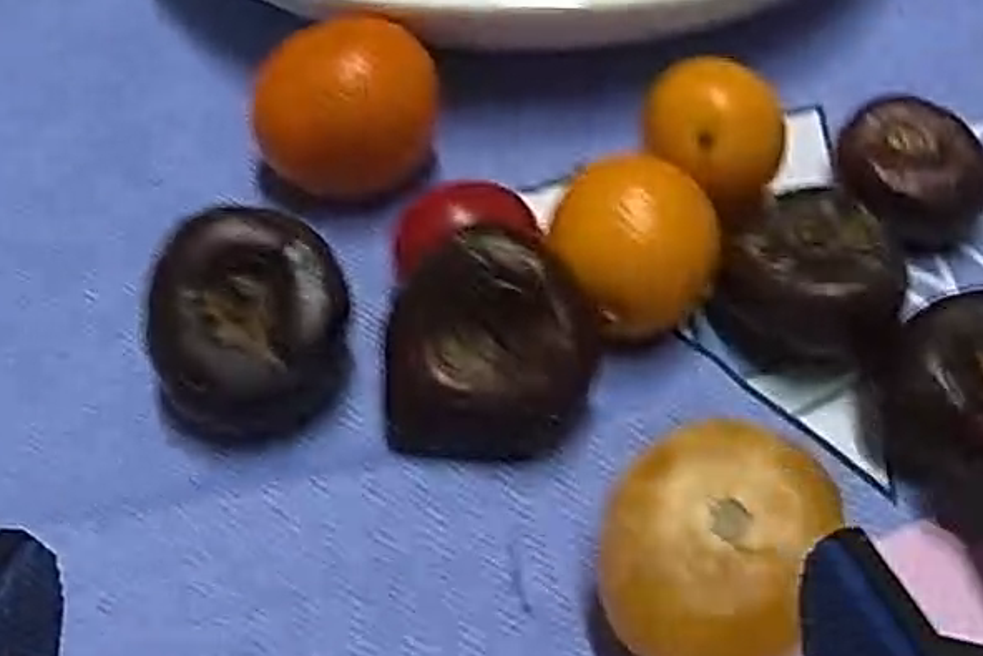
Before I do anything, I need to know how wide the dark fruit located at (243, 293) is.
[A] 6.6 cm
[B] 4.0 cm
B
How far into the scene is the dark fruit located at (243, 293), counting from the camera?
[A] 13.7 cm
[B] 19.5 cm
B
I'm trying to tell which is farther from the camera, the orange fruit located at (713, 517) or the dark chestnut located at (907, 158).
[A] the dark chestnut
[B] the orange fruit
A
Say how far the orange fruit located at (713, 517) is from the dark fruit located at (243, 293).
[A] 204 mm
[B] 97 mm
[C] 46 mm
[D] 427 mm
B
